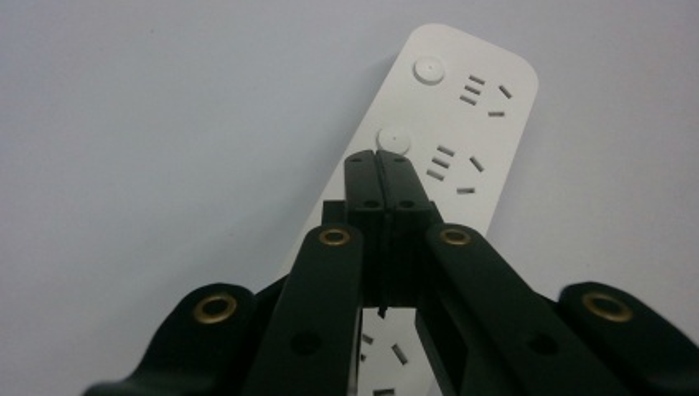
Let me know the depth of pixel (155,136). 18.8 cm
what depth is pixel (368,378) at 12.8 cm
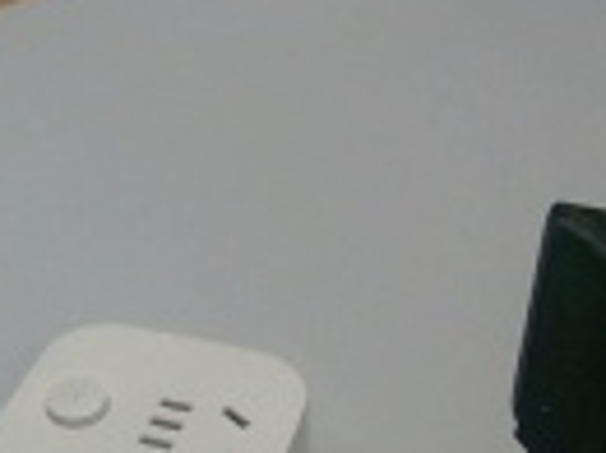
Let me know the depth of pixel (122,409). 23.6 cm
what depth is pixel (16,16) at 54.3 cm
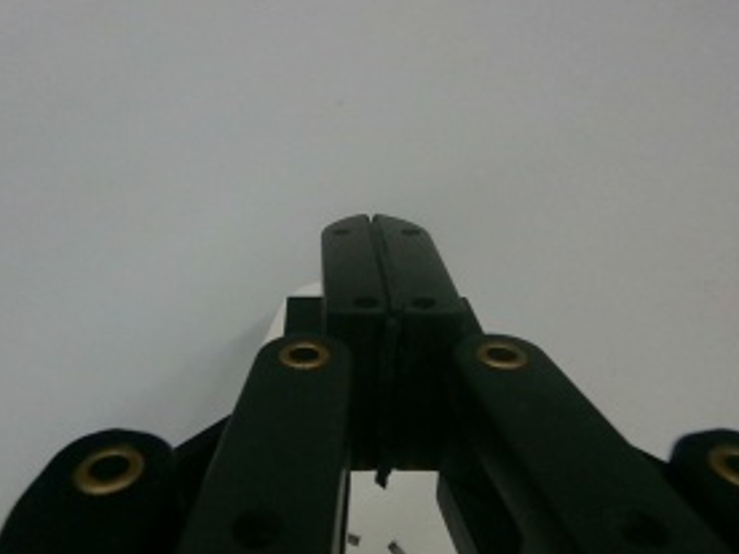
Let me know the depth of pixel (539,167). 24.7 cm
what depth is pixel (437,103) at 26.2 cm
